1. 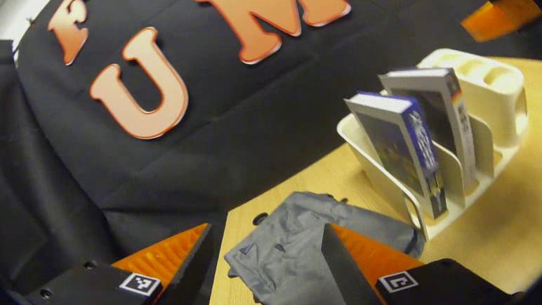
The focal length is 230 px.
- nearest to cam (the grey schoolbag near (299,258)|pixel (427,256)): pixel (427,256)
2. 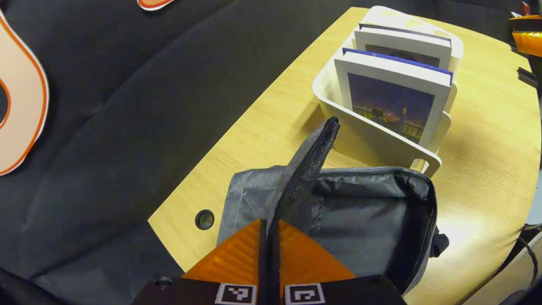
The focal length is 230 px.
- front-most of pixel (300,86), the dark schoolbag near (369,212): dark schoolbag near (369,212)
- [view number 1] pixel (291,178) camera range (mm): 713
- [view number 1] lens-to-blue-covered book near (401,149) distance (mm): 297
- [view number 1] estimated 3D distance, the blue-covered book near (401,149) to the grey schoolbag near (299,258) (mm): 294
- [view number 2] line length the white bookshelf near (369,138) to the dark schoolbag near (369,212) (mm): 138
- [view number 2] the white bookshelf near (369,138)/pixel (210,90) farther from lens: pixel (210,90)
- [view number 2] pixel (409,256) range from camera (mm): 269
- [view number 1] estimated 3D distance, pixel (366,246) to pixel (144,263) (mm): 123
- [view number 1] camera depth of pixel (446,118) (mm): 263
